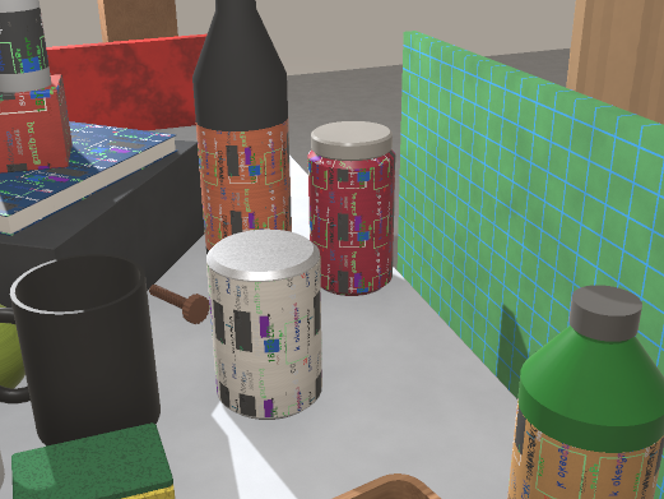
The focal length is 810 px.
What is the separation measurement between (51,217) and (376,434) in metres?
0.296

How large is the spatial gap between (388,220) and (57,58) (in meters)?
0.636

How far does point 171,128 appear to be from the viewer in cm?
118.0

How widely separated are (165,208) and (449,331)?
275 millimetres

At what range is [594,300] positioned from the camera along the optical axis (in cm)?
38.1

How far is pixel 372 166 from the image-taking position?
649 millimetres

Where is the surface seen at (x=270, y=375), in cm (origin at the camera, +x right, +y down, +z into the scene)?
(-4.0, 8.1, 52.1)

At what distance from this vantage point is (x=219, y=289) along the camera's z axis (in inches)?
19.93

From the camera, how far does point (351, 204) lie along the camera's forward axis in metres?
0.658

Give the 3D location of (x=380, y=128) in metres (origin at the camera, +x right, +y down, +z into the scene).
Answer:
(0.040, -0.100, 0.677)

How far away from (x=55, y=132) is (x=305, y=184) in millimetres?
358

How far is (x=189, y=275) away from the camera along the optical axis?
2.422 feet

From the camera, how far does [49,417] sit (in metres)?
0.498

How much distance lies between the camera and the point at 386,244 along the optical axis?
68.9 centimetres

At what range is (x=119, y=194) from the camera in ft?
2.149

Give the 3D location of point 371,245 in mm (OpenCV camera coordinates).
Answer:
(32, -3, 677)
